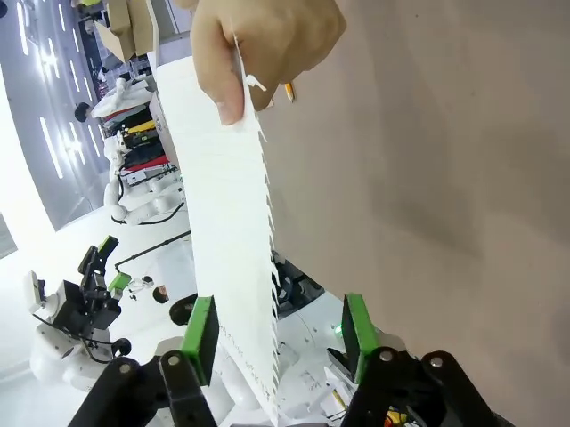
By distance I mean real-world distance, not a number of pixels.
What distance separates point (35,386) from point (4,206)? 1.85 meters.
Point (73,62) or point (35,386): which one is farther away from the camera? Point (73,62).
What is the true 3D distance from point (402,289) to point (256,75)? 0.28 meters.
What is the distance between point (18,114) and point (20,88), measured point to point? 0.40 meters.
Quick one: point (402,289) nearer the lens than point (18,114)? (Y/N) Y.
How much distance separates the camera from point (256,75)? 0.17 meters.
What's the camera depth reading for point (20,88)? 2.66 meters.
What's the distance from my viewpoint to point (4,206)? 2.46 meters.
